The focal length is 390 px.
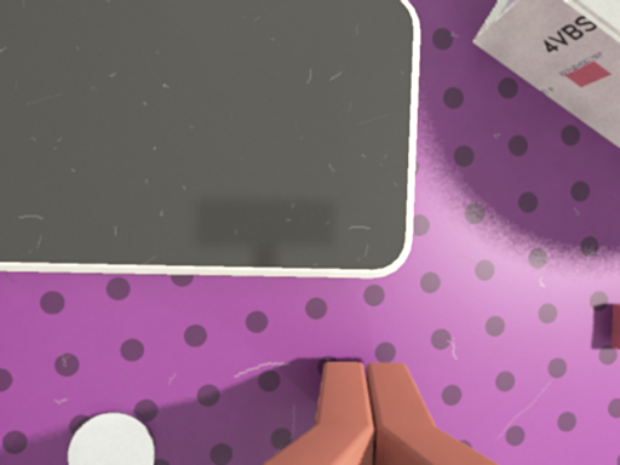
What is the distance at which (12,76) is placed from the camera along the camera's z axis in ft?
0.276

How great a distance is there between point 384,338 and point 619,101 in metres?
0.080

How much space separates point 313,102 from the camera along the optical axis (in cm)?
9.1

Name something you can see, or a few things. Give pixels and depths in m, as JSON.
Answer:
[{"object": "phone", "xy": [207, 136], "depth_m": 0.089}, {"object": "coin", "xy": [113, 441], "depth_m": 0.094}]

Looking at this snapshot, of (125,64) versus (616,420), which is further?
(616,420)

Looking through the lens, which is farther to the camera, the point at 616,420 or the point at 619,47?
the point at 616,420

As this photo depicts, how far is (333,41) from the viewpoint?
9.1cm

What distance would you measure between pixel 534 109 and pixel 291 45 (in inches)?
2.64

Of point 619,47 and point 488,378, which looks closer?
point 619,47

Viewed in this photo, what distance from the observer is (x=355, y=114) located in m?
0.092

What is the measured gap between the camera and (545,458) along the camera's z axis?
10.8 cm

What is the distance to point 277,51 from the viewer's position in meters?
0.090

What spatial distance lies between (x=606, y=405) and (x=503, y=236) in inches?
2.22

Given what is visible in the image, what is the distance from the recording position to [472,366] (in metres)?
0.105

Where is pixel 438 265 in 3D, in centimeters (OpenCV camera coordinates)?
(3.4, 0.9, 10.4)

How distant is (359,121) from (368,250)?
3.0 cm

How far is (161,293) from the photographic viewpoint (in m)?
0.096

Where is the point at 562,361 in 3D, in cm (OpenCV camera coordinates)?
(6.9, 3.5, 10.8)
